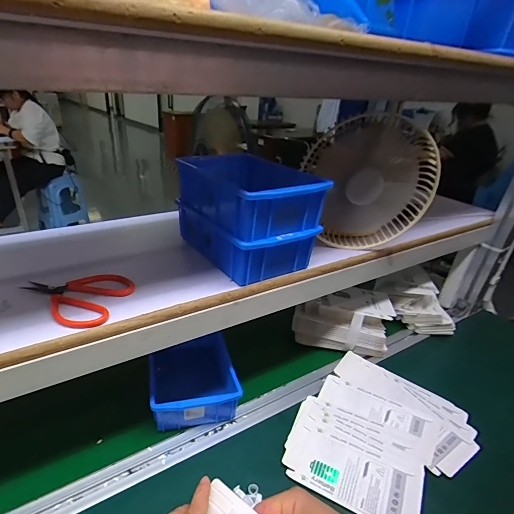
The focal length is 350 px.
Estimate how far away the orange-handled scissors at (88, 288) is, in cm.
40.1
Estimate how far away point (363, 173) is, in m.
0.51
